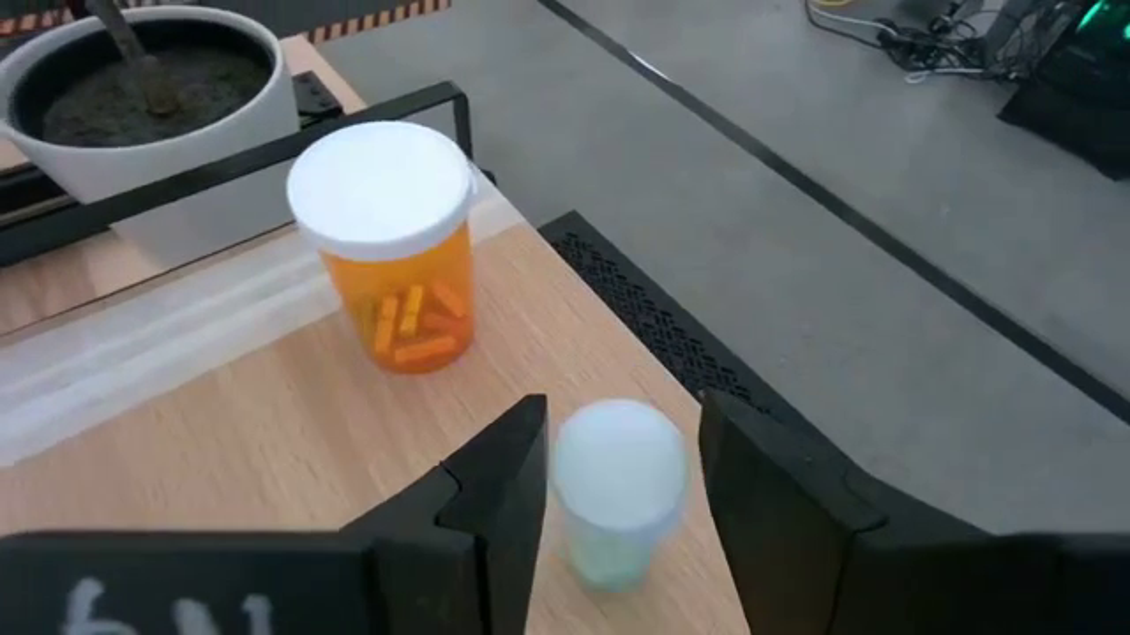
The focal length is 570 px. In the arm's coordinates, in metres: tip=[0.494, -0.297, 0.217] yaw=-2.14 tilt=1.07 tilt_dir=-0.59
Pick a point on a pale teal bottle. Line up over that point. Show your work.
Pale teal bottle: at (617, 477)
Spot straight below the gripper: (600, 535)
Error right in the picture ≈ -0.004 m
Error up in the picture ≈ -0.017 m (measured in the arm's xy plane; from this camera angle, the point appears above the landing spot)
Picture right, in the arm's axes = (cos(yaw), sin(yaw)) = (cos(-2.14), sin(-2.14)) = (-0.539, -0.842)
Picture up, in the arm's axes = (-sin(yaw), cos(yaw)) = (0.842, -0.539)
Move = error right × picture right + error up × picture up = -0.004 × (-0.539, -0.842) + (-0.017) × (0.842, -0.539) = (-0.012, 0.013) m
New position = tip + move = (0.494, -0.297) + (-0.012, 0.013) = (0.482, -0.284) m
Distance to move = √((-0.012)² + 0.013²) = 0.018 m
Lined up before moving (within 0.02 m)? 0.018 < 0.02, so yes
